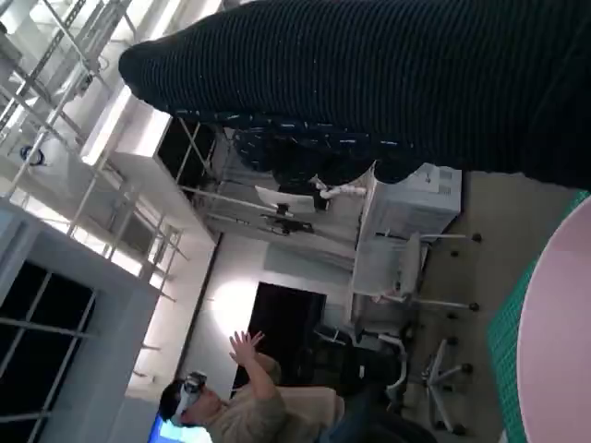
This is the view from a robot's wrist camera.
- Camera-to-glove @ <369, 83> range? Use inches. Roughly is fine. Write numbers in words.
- Three inches
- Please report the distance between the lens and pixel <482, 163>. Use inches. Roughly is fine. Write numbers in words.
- Three inches
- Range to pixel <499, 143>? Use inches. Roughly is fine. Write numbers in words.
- Three inches
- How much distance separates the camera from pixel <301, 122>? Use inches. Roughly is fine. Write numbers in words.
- Three inches
